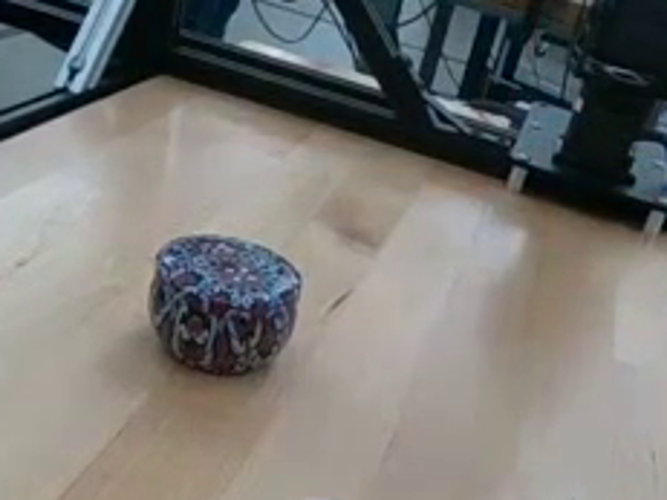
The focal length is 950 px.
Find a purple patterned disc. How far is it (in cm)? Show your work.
Position in the image: (226, 287)
Opposite edges: (150, 292), (292, 318)
Apparent span = √((292 - 150)² + (318 - 292)²) = 144 px
True span ≈ 5.9 cm
Depth = focal length × true span / apparent span = 950 × 5.9 / 144 = 38.9 cm
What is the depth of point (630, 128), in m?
0.684
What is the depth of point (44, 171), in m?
0.527
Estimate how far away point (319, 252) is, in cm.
52.2
